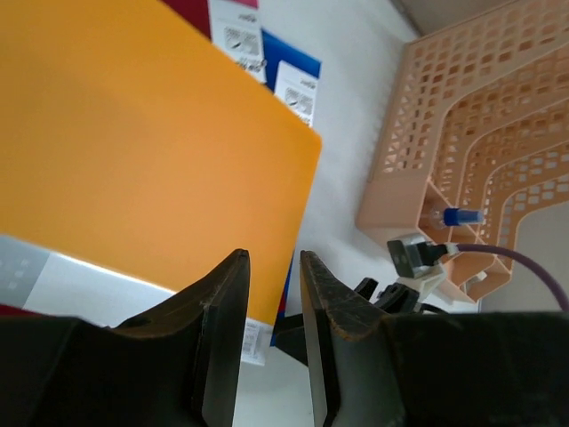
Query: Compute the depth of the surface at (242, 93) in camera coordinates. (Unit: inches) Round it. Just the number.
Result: 12
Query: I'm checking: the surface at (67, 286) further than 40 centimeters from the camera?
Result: no
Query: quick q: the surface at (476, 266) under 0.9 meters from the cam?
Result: yes
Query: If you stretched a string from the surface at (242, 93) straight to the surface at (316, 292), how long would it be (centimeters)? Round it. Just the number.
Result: 26
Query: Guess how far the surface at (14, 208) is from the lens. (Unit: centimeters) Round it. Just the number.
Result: 20
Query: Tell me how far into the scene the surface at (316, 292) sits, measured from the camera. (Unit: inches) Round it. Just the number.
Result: 4
